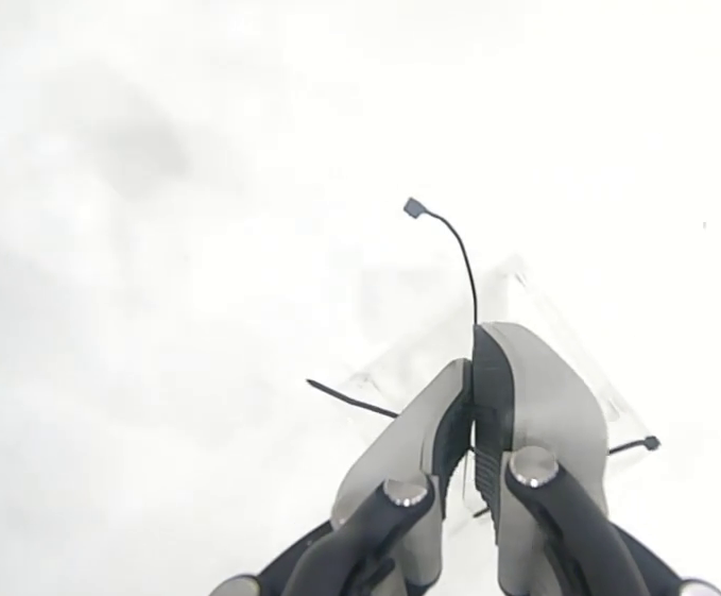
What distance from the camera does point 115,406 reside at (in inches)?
10.41

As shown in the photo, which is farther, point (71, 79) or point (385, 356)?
point (71, 79)

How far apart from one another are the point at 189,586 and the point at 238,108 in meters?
0.236

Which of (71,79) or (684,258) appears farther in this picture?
(71,79)

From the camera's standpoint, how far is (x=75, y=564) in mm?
272

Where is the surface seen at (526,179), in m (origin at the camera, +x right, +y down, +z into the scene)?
(0.075, -0.052, 0.206)

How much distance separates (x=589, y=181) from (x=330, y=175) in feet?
0.384

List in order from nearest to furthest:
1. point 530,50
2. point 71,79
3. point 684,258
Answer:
1. point 684,258
2. point 530,50
3. point 71,79

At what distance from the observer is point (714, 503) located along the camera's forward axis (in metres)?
0.178

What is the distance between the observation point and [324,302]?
0.233 metres

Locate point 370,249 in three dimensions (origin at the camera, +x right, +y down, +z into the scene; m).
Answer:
(0.007, -0.021, 0.227)

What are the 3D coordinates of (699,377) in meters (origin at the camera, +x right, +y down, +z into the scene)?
(0.152, 0.035, 0.181)

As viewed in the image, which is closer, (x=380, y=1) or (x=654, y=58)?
(x=654, y=58)

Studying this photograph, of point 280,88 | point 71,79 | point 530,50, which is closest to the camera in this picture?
point 530,50

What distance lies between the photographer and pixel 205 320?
250mm

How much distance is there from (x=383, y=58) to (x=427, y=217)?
71 millimetres

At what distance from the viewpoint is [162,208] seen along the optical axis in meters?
0.255

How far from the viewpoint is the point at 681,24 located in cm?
18.6

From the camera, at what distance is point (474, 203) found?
213 millimetres

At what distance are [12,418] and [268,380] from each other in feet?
0.440

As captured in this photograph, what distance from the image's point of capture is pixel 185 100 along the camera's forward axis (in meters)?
0.252

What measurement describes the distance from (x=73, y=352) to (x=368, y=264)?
0.154 meters

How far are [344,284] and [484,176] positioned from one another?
81 mm
